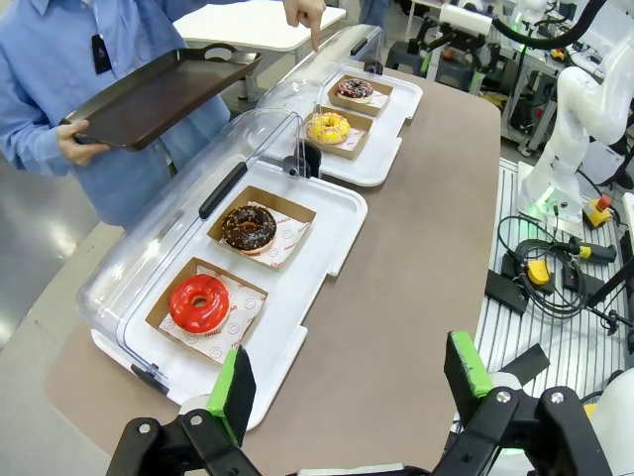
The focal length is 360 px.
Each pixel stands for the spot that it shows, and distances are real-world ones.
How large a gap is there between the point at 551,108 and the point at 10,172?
3.850 meters

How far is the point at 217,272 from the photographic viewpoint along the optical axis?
0.553 metres

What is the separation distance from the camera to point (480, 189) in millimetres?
717

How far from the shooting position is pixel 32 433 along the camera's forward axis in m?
1.028

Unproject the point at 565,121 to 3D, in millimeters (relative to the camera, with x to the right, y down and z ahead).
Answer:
(631, -307, 717)

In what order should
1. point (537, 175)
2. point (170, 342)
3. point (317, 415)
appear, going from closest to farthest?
point (317, 415)
point (170, 342)
point (537, 175)

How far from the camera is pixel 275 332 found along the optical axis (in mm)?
509

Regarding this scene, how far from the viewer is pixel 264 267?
1.881ft

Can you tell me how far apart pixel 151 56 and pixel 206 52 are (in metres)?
0.116

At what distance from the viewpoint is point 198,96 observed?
0.503m

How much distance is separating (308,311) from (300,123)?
0.992 feet

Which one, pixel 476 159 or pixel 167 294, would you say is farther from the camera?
pixel 476 159

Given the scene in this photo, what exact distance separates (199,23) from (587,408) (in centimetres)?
180.5

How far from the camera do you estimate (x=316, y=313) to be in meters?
0.538

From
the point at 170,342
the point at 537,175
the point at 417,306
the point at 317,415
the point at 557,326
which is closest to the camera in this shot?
the point at 317,415

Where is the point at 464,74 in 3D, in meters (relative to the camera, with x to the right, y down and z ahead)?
(1.076, -1.218, 2.258)

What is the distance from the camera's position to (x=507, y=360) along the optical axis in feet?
2.107

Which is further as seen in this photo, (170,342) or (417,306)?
(417,306)

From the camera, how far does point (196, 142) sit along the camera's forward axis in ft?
2.291

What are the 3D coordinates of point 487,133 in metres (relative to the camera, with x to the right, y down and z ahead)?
(0.457, -0.290, 0.848)

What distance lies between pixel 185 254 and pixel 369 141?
0.467m

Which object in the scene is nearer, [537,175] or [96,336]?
[96,336]

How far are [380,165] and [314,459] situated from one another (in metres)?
0.567
